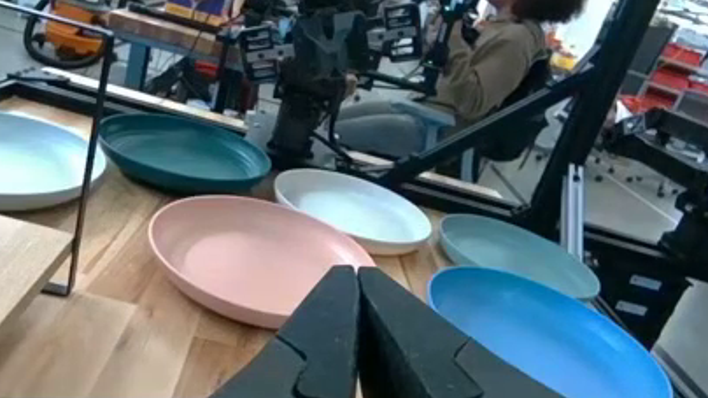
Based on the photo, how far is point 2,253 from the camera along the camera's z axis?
0.33 metres

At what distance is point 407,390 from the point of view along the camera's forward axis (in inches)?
2.81

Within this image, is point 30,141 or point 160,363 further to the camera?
point 30,141

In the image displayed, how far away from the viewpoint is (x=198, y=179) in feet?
1.94

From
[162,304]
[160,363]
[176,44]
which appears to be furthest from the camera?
[176,44]

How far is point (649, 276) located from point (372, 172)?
0.44 metres

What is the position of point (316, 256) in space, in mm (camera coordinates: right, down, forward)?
(-37, 56, 549)

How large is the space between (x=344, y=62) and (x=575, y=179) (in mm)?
383

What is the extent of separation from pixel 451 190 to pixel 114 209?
50.5 cm

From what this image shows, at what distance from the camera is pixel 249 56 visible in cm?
59.1

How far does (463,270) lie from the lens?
551mm

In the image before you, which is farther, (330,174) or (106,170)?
(330,174)

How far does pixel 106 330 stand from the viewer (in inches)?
14.66

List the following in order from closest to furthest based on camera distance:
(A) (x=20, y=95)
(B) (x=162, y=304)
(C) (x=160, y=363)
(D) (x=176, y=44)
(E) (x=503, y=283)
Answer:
(C) (x=160, y=363) → (B) (x=162, y=304) → (E) (x=503, y=283) → (A) (x=20, y=95) → (D) (x=176, y=44)

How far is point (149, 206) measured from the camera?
566 mm

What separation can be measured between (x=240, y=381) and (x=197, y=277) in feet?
1.36

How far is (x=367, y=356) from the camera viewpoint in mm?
89

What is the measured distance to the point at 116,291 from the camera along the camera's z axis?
0.41m

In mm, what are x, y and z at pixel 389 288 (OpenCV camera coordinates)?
(6, 14, 92)

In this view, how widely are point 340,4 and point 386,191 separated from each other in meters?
0.25

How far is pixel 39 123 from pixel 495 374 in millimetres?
644

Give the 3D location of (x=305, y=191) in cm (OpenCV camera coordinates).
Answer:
(-6.1, -0.9, 70.6)

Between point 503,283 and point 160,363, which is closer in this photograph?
point 160,363
